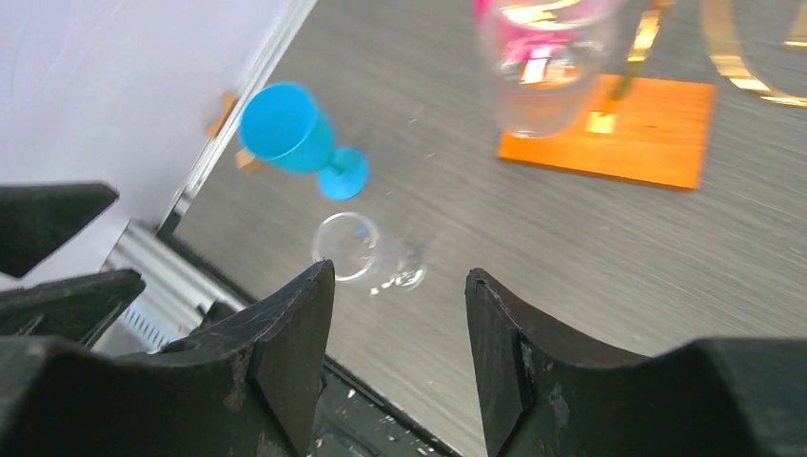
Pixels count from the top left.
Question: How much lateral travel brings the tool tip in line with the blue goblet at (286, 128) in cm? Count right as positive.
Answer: -13.2

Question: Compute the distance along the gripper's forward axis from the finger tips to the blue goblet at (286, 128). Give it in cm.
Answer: 29.9

